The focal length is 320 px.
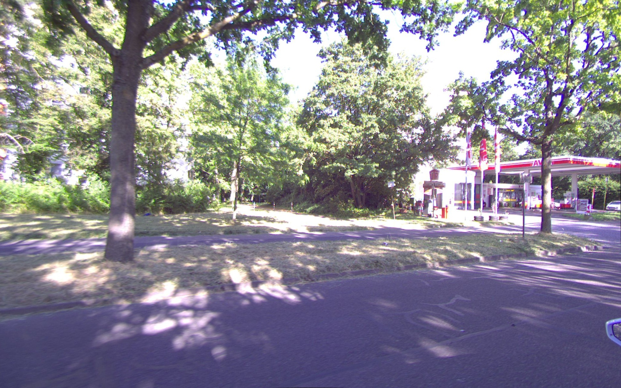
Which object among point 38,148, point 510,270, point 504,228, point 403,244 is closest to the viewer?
point 510,270

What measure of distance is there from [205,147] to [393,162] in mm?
12381

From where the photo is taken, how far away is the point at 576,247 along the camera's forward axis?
1157 centimetres

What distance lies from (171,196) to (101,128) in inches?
254

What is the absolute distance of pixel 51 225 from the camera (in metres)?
11.6

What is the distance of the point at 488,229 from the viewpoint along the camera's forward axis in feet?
51.5

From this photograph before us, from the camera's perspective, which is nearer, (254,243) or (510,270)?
(510,270)

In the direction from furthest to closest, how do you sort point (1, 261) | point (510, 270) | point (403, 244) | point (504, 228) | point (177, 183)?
1. point (177, 183)
2. point (504, 228)
3. point (403, 244)
4. point (510, 270)
5. point (1, 261)

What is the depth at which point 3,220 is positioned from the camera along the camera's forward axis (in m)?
13.0

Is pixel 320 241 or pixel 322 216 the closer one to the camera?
pixel 320 241

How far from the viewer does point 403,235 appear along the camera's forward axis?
12.7 m

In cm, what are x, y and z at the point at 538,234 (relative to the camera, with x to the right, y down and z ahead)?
(927, 149, 1310)

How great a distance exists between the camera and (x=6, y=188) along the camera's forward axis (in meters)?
16.6

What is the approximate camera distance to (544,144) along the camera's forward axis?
13367mm

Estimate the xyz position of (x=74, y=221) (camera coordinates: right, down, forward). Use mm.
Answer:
(-9812, 1014, 13089)

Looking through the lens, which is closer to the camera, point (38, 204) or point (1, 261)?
point (1, 261)

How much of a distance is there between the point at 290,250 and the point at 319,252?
2.45 ft

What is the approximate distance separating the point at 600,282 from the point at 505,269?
1.69 meters

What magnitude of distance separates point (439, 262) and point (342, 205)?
16.9 m

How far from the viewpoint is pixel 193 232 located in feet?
40.0

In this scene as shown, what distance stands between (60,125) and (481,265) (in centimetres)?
2171

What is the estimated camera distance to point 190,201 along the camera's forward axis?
2707 cm

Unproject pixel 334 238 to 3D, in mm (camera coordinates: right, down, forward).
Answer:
(806, 1485, 11802)
